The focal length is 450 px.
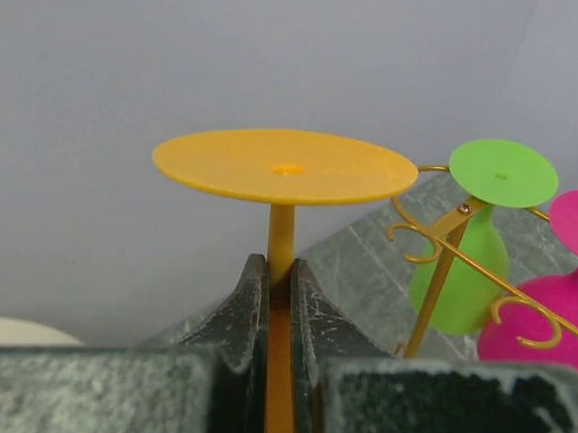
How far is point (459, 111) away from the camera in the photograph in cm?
81.4

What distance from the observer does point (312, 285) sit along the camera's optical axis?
0.12 meters

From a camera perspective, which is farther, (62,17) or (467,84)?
(467,84)

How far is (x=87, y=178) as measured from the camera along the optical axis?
1.334ft

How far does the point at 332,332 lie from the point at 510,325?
312 mm

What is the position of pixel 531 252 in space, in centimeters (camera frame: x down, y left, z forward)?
(6.3, -42.2, 76.9)

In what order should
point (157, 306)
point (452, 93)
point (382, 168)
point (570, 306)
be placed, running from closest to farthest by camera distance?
point (382, 168), point (570, 306), point (157, 306), point (452, 93)

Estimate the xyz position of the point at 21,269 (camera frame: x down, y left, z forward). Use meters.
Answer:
(0.050, 0.249, 0.411)

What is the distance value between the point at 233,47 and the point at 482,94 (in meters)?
0.59

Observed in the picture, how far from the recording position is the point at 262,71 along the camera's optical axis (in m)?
0.47

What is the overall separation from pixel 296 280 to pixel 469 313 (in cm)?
30.8

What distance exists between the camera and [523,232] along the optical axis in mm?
811

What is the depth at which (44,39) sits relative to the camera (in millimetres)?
322

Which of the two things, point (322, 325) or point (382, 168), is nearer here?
point (322, 325)

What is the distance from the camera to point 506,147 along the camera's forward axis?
33.9 centimetres

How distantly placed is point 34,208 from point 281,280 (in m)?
0.34

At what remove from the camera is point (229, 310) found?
0.11m

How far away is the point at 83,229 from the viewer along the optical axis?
434 millimetres

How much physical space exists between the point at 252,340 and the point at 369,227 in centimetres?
71.6

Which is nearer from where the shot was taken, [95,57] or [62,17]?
[62,17]

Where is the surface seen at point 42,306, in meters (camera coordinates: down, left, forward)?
(0.091, 0.250, 0.449)

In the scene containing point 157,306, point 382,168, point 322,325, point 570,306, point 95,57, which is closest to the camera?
point 322,325

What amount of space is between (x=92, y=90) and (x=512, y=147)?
339 mm
